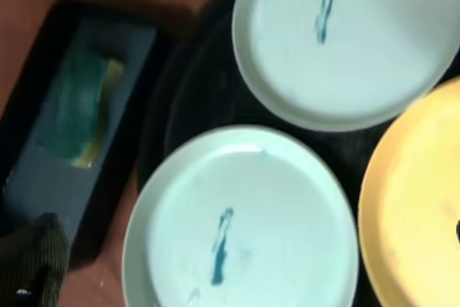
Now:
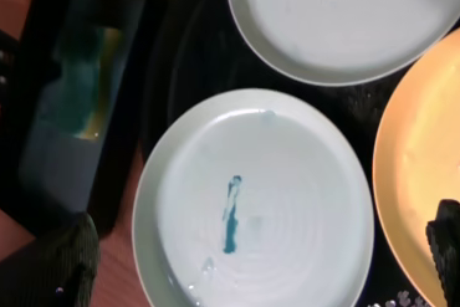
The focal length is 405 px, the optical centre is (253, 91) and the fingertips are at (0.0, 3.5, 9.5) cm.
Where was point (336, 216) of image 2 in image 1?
[322, 252]
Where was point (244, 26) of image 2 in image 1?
[245, 68]
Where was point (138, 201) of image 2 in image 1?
[131, 229]
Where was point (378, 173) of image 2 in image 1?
[364, 212]
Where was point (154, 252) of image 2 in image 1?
[142, 280]
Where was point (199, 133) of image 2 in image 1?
[195, 166]
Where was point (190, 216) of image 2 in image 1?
[180, 246]
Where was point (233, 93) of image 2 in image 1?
[230, 129]
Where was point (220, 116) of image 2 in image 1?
[217, 150]
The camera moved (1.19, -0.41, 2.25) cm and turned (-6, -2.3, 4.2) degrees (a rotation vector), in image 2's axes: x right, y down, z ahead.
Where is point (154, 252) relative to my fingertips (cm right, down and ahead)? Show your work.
Match in image 1: (142, 280)
Lens distortion: small
Corrected for the turn = (142, 280) rotated by (6, 2.3, -4.2) degrees = (175, 236)
Shift in x = 175 − 154 = 21 px
Pixels from centre = 175 − 253 = -78 px
Depth = (focal length × move right − pixels from centre × move ahead) ÷ shift = (405 × 1.19 − (-78) × 2.25) ÷ 21 = (481.95 − (-175.5)) ÷ 21 = 657.45 ÷ 21 = 31.3 cm
Right of the camera ≈ -7.7 cm
Down from the camera ≈ 12.6 cm
Offset = (right, down, depth) − fingertips = (-7.7, 12.6, 31.3) − (0.0, 3.5, 9.5) = (-7.7, 9.1, 21.8) cm
Between the fingers? no
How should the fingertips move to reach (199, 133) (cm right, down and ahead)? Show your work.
Match in image 1: (195, 166)
Lens distortion: small
Corrected for the turn = (195, 166) rotated by (6, 2.3, -4.2) degrees = (216, 126)
Shift in x = 216 − 199 = 17 px
Pixels from centre = 216 − 253 = -37 px
Depth = (focal length × move right − pixels from centre × move ahead) ÷ shift = (405 × 1.19 − (-37) × 2.25) ÷ 17 = (481.95 − (-83.25)) ÷ 17 = 565.2 ÷ 17 = 33.2 cm
Right of the camera = (x − centre x) × depth ÷ focal length = (199 − 253) × 33.2 ÷ 405 = -4.4 cm
Down from the camera = (y − centre y) × depth ÷ focal length = (133 − 91) × 33.2 ÷ 405 = 3.4 cm
Offset = (right, down, depth) − fingertips = (-4.4, 3.4, 33.2) − (0.0, 3.5, 9.5) = (-4.4, -0.1, 23.7) cm
Between the fingers? no
